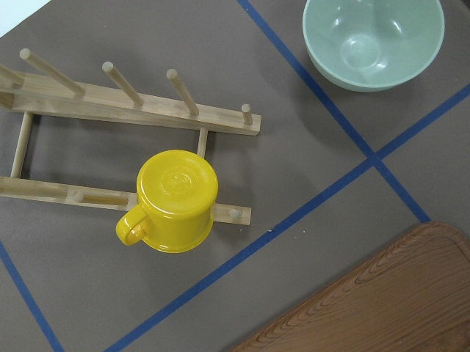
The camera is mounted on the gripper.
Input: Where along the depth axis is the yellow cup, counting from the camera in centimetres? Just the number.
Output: 26.3
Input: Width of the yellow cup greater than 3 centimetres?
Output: yes
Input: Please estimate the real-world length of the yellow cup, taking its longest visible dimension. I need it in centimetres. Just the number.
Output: 9.3
